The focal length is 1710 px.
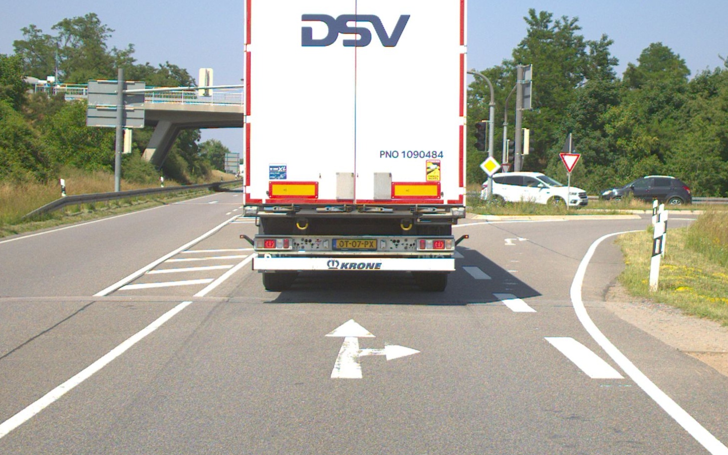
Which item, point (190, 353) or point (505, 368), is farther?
point (190, 353)

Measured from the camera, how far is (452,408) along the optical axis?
36.7ft

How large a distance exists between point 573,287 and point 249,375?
37.1ft

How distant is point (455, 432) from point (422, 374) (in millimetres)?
2910

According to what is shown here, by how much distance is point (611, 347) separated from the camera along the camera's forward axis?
1520 cm

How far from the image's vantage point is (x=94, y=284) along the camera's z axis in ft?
76.9

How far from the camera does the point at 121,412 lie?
10.9 m

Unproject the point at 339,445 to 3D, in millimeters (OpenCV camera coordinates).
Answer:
(-141, 1222, 9688)

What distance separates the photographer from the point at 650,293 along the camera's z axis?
22800mm

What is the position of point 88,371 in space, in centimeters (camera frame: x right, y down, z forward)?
(-214, 111, 1332)

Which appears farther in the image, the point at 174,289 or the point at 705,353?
the point at 174,289

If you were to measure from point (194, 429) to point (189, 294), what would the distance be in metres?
11.2

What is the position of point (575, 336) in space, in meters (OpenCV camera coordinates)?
(2.01, 1.02, 16.26)

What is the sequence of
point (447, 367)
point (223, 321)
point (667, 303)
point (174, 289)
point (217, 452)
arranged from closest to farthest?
point (217, 452)
point (447, 367)
point (223, 321)
point (667, 303)
point (174, 289)

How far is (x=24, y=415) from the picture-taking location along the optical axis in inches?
422

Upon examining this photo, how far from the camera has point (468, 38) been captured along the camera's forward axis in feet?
63.4

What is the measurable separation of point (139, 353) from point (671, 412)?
5.19 meters

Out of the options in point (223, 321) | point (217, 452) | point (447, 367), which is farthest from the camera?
point (223, 321)

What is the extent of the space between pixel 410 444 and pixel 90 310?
9651mm

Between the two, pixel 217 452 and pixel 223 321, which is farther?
pixel 223 321

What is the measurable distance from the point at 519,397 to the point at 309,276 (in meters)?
12.0

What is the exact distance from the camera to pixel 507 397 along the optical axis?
11.8 metres

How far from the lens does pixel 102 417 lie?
35.4ft
